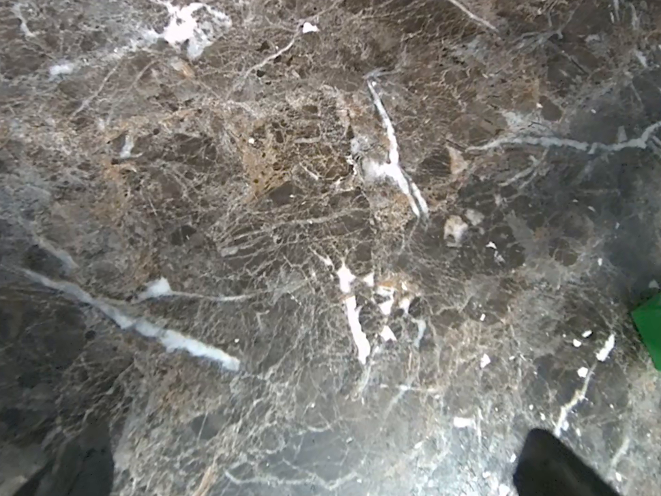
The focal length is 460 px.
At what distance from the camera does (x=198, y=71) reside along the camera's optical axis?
0.653ft

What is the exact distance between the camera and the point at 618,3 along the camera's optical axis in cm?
34.0

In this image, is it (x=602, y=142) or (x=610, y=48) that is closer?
(x=602, y=142)

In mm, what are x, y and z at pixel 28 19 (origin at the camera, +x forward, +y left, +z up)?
(174, 125, 89)

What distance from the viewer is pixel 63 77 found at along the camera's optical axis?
0.577 ft

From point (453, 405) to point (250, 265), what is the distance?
4.24 inches

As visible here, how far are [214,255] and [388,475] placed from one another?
4.28 inches

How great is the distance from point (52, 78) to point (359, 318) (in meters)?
0.159

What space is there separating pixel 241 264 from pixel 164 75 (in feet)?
0.280

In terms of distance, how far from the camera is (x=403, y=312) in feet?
0.708

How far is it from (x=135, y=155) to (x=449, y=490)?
18.5 cm

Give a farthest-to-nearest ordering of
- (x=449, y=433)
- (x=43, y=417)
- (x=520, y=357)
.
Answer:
(x=520, y=357) → (x=449, y=433) → (x=43, y=417)

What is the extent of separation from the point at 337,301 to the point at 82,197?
110 millimetres

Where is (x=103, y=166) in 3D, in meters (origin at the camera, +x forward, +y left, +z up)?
(0.176, 0.091, 0.031)

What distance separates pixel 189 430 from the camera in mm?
172

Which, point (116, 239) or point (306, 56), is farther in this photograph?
point (306, 56)

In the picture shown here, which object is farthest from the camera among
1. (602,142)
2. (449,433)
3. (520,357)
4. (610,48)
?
(610,48)

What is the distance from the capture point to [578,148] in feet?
0.939

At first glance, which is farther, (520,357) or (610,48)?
(610,48)

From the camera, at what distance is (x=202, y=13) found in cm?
20.5

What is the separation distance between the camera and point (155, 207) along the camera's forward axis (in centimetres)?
18.1

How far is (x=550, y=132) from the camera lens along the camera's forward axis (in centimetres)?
28.0

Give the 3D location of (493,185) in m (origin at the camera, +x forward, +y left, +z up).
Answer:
(0.253, -0.088, 0.033)
